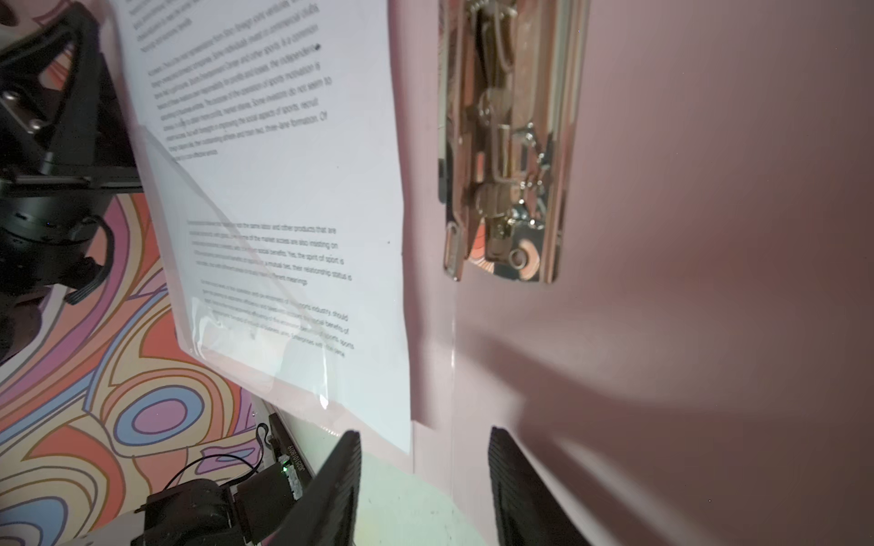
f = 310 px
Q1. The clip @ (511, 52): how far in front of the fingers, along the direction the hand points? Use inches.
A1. 0.8

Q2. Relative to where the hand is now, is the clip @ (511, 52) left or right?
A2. right

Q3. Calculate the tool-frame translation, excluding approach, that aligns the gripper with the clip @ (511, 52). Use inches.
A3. 0.8 to the right, then 3.9 up

